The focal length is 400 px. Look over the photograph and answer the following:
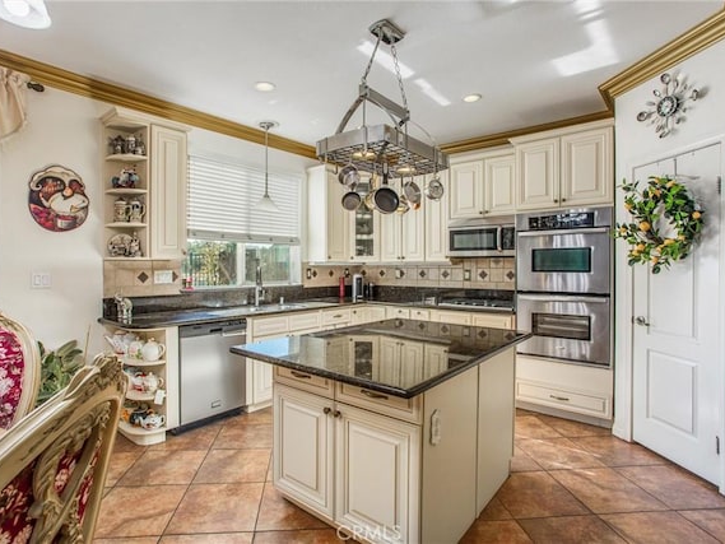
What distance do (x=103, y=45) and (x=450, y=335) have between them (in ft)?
9.06

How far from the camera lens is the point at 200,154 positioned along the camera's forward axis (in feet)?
12.1

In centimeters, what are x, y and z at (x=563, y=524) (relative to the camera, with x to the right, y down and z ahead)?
(102, 128, 208)

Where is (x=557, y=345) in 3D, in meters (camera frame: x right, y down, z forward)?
(1.65, 0.63, 3.47)

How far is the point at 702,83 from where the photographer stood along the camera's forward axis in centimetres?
249

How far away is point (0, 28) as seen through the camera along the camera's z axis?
2269 mm

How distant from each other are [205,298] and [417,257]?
2290mm

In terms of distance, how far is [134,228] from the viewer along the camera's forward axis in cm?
315

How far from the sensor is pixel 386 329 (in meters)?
2.57

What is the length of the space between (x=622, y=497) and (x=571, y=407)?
114cm

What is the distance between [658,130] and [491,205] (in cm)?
145

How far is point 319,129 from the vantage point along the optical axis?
13.2 feet

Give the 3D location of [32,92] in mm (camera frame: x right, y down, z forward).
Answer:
(-2297, -1250, 2718)

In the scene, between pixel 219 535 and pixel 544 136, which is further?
pixel 544 136

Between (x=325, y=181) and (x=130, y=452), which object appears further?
(x=325, y=181)

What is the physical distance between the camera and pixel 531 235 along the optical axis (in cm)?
358

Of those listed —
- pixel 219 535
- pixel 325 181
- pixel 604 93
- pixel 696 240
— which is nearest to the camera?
pixel 219 535

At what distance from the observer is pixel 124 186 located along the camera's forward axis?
304cm

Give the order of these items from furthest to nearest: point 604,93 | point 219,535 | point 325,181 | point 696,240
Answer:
point 325,181 > point 604,93 > point 696,240 > point 219,535

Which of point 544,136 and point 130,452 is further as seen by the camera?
point 544,136

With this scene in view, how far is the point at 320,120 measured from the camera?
3.76 m

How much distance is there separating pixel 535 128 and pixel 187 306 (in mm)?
3710

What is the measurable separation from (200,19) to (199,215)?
1.87m
